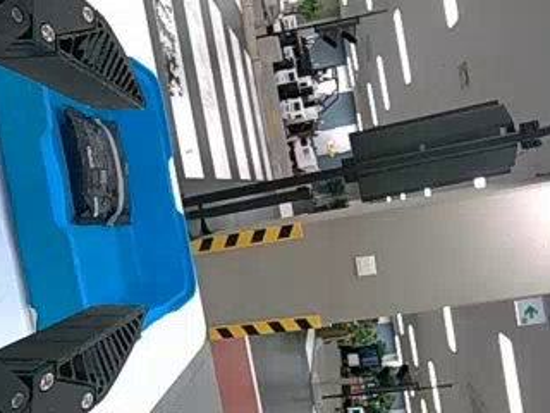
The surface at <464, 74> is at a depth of 409.9 cm.
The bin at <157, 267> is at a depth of 52.8 cm.
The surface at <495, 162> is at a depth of 168.2 cm.
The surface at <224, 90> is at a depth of 425.0 cm.
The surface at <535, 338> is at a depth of 346.9 cm.
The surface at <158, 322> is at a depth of 58.3 cm.
